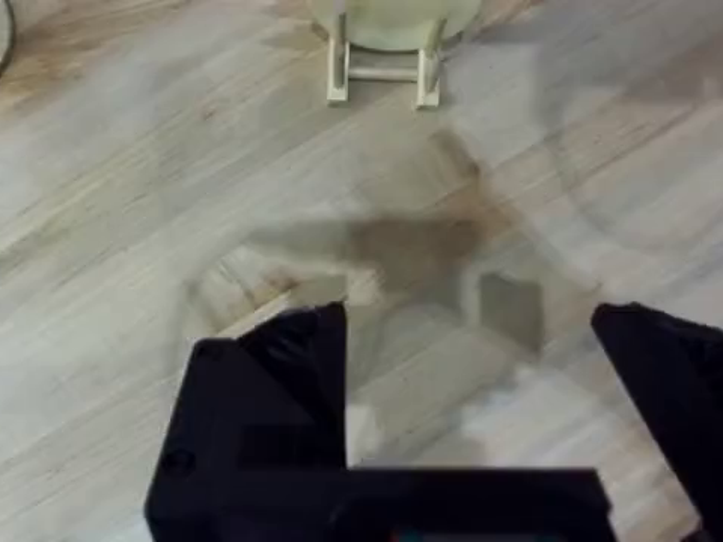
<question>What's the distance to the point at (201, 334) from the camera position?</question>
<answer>41.1 centimetres.</answer>
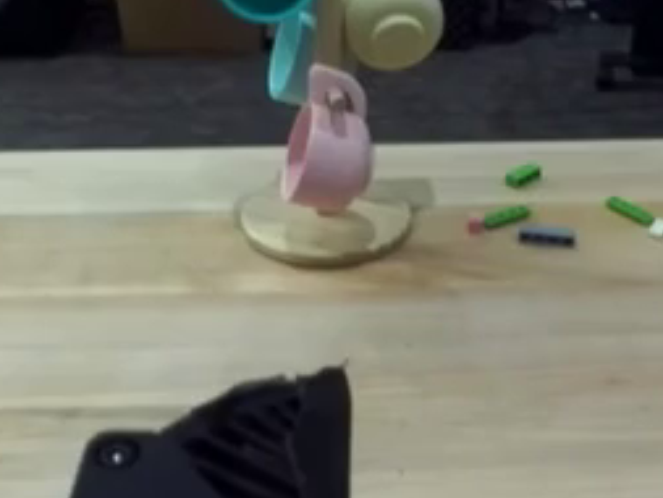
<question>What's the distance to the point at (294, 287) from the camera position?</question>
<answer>52.4 centimetres.</answer>
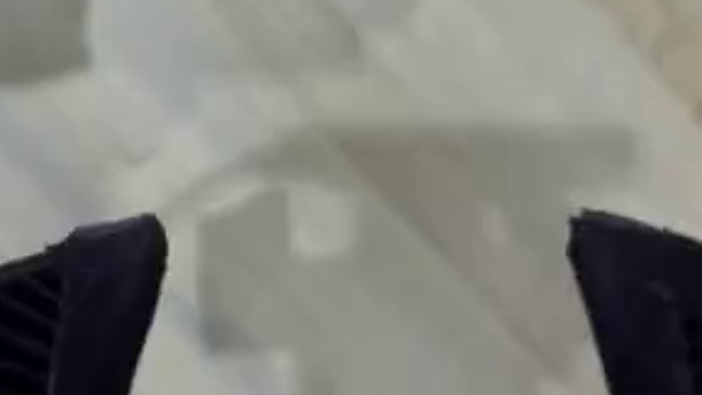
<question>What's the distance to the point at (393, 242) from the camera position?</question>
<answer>42.3 centimetres.</answer>
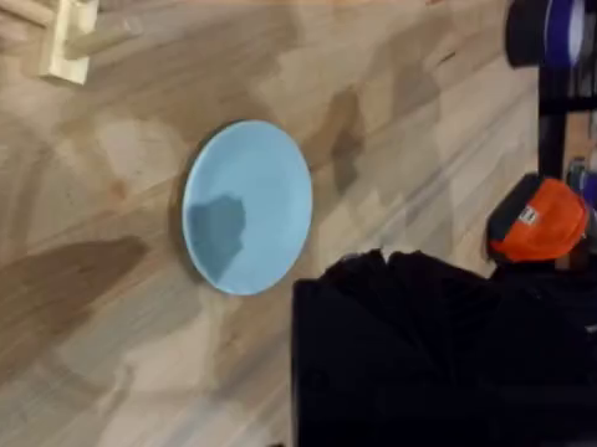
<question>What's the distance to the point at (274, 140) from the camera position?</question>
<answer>30.3 centimetres.</answer>
